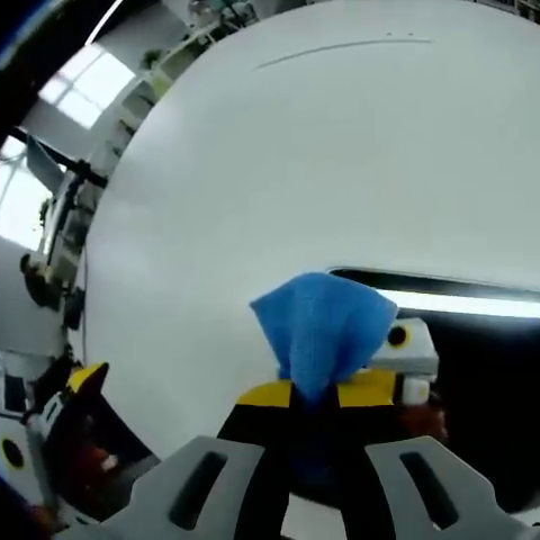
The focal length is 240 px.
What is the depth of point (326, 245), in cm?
15.6
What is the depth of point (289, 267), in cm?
16.3
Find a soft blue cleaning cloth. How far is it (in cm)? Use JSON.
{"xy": [325, 323], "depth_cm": 10.4}
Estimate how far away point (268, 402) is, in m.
0.08
